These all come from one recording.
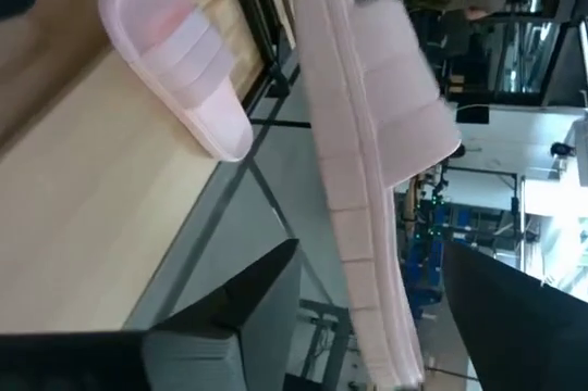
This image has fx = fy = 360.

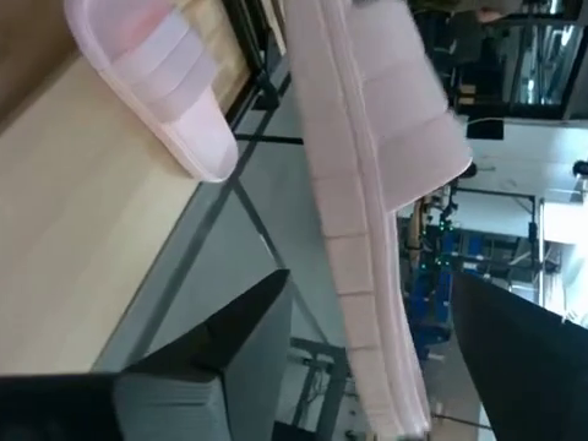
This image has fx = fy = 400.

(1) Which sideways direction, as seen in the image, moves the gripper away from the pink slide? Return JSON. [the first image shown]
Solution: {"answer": "right"}
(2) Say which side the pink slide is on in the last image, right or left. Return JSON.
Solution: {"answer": "left"}
